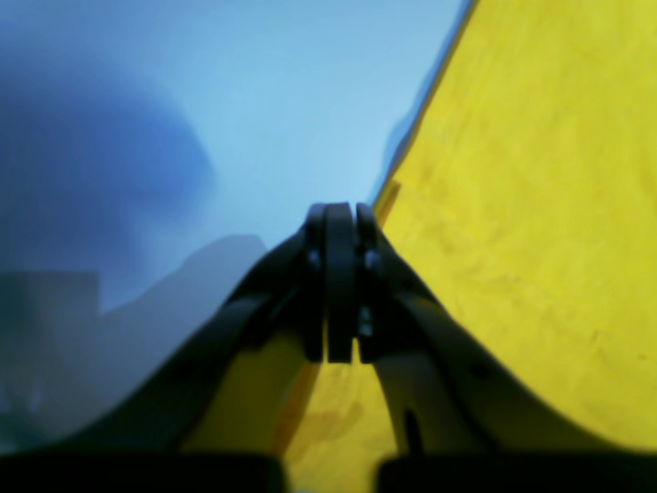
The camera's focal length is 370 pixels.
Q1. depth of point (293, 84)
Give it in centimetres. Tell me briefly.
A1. Looks like 17.2 cm.

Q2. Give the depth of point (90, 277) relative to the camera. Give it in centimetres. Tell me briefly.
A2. I'd estimate 16.4 cm.

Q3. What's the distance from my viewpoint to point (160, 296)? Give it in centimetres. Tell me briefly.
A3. Approximately 16.6 cm.

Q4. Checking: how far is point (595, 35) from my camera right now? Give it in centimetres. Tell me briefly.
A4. Looks like 18.9 cm.

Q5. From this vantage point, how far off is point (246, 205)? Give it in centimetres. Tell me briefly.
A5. Looks like 17.0 cm.

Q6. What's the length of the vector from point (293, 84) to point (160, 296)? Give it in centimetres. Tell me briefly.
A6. About 11.3 cm apart.

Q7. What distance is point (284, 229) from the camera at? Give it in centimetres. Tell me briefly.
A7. Somewhere near 17.1 cm.

